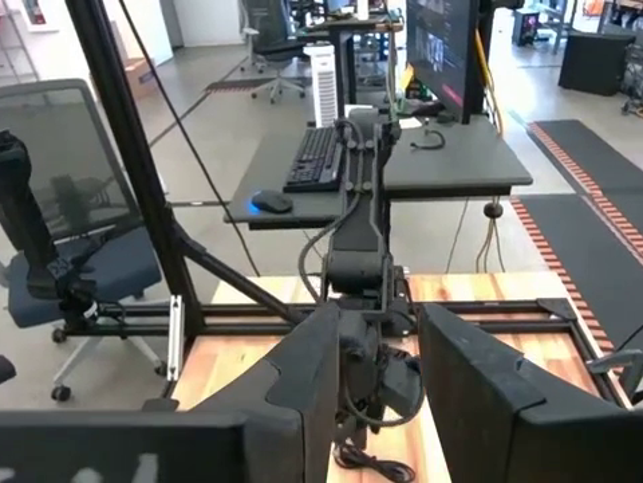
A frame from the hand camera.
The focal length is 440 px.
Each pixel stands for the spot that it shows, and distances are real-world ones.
A straight line from the spot at x=336, y=234 to the spot at x=261, y=156 would be 101 cm long.
In this photo, of the spot at x=426, y=374 and the spot at x=336, y=234, the more distant one is the spot at x=336, y=234.
Looking at the spot at x=543, y=44 and the spot at x=614, y=79, the one further back is the spot at x=543, y=44.
